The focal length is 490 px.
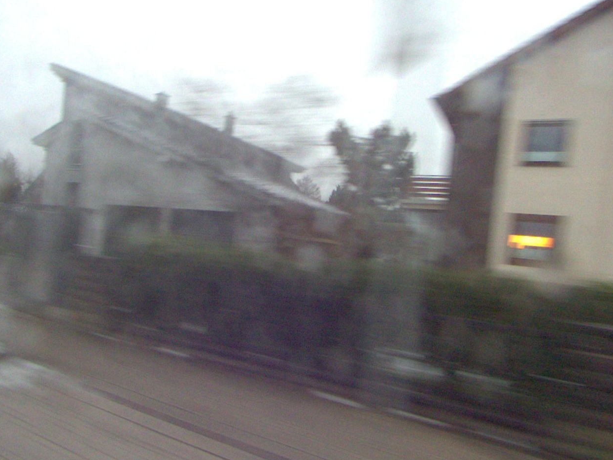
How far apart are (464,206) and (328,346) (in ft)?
38.9

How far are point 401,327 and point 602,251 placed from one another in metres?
12.3

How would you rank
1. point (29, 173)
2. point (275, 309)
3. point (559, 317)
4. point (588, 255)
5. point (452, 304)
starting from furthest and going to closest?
point (29, 173) > point (588, 255) > point (275, 309) > point (452, 304) > point (559, 317)

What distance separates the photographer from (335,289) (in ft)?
18.2

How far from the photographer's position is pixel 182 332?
6.58 m

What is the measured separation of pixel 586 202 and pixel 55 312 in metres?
14.5

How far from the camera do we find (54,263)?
6.94 m

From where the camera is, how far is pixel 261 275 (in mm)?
5928

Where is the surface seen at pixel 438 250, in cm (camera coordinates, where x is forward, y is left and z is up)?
(1878, -484, -76)

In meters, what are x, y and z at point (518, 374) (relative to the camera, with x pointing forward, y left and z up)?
(4.85, -2.02, -1.34)

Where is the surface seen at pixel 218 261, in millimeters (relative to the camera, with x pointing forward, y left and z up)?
(6206, 1147, -392)

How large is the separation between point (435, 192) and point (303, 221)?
11058mm

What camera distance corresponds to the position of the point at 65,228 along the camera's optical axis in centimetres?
690

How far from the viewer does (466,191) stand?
16.3 m

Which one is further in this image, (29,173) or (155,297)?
(29,173)

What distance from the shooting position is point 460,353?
502 centimetres

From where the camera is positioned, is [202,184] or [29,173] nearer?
[202,184]

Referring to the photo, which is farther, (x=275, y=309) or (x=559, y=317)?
(x=275, y=309)

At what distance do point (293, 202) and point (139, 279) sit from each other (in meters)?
3.78

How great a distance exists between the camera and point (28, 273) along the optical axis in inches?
288

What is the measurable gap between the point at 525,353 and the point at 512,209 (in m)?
11.9

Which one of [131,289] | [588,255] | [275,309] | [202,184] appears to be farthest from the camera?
[588,255]

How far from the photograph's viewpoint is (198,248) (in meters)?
6.61
